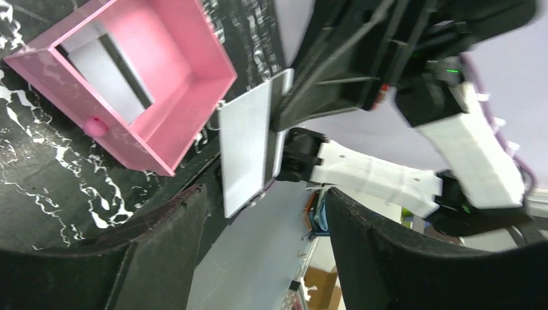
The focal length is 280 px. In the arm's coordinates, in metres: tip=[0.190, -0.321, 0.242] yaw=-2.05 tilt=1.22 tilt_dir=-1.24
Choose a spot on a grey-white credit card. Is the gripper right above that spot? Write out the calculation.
Grey-white credit card: pixel (252, 144)
Going straight down, the gripper lands at: (232, 186)
Error right in the picture ≈ 0.005 m
Error up in the picture ≈ 0.024 m
Picture right, in the arm's axes = (cos(yaw), sin(yaw)) = (cos(-2.05), sin(-2.05)) = (-0.461, -0.887)
Picture up, in the arm's axes = (-sin(yaw), cos(yaw)) = (0.887, -0.461)
Move = error right × picture right + error up × picture up = 0.005 × (-0.461, -0.887) + 0.024 × (0.887, -0.461) = (0.019, -0.015) m
Target = tip + move = (0.190, -0.321) + (0.019, -0.015) = (0.209, -0.336) m
Distance to move = √(0.019² + (-0.015)²) = 0.024 m
Lined up (within 0.02 m)? 0.024 ≥ 0.02, so no
